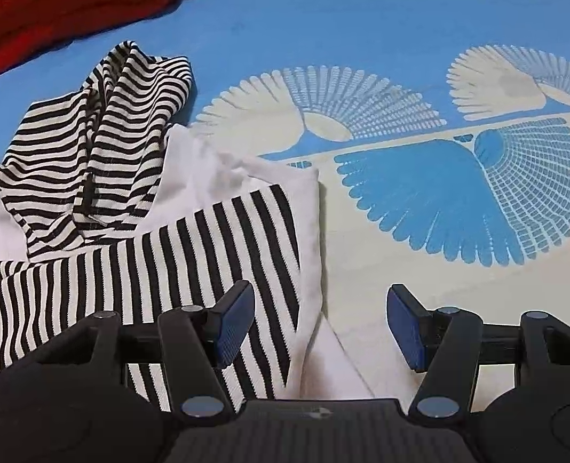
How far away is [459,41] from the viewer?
47.1cm

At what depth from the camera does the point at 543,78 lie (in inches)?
16.10

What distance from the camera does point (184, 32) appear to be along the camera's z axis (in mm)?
574

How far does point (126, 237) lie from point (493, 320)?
307 millimetres

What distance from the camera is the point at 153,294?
29.0cm

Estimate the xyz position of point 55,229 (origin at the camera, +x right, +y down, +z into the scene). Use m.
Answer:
(-0.225, 0.002, 0.344)

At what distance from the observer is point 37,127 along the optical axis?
16.16 inches

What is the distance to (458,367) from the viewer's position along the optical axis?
0.07 meters

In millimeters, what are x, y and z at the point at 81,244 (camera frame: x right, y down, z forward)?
(-189, 15, 337)

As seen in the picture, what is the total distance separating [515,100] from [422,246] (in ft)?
0.80

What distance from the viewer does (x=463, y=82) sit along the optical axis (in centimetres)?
41.5

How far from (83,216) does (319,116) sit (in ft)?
0.85

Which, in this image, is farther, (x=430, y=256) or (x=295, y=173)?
(x=295, y=173)

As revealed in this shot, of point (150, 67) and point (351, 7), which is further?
point (351, 7)

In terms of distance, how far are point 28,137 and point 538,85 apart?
63.7cm

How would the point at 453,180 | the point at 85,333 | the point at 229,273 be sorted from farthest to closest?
the point at 453,180, the point at 229,273, the point at 85,333

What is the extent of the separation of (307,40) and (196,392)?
528mm

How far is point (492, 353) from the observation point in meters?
0.08

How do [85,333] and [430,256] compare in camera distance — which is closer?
[85,333]

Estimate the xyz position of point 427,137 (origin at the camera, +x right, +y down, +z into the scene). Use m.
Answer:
(0.140, -0.092, 0.369)

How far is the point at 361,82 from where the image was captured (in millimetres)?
433

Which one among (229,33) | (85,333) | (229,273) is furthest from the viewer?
(229,33)

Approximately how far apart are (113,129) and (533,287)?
0.43 meters
